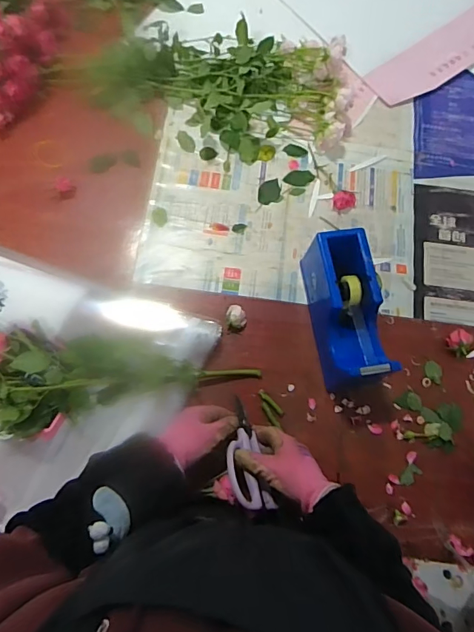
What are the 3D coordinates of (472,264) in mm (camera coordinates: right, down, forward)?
(368, -81, 684)

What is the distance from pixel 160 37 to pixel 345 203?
409 millimetres

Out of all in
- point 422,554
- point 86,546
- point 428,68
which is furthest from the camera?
point 428,68

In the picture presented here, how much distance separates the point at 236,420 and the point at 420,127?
23.26 inches

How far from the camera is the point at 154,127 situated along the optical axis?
72.1 cm

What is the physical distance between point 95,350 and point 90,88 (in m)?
0.451

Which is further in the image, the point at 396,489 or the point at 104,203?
the point at 104,203

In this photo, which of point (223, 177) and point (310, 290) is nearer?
point (310, 290)

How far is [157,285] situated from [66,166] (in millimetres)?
261

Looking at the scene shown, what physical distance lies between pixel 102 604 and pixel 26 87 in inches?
29.58

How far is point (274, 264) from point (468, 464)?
1.266 ft

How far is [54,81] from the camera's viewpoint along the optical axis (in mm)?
741

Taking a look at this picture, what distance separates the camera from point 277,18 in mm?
811

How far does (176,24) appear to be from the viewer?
0.782 metres

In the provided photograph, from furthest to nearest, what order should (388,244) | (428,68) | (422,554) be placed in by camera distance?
(428,68), (388,244), (422,554)

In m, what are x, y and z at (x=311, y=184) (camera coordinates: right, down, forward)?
(0.123, -0.215, 0.716)

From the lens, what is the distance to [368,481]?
0.581 metres

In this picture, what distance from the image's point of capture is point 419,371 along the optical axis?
2.046 feet

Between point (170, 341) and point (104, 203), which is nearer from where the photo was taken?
point (170, 341)

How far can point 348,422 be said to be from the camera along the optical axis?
605mm

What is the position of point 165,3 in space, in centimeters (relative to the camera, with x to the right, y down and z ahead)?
(-13.1, -57.1, 80.0)

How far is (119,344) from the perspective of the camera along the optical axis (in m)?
0.617

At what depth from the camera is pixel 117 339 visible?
2.032 ft
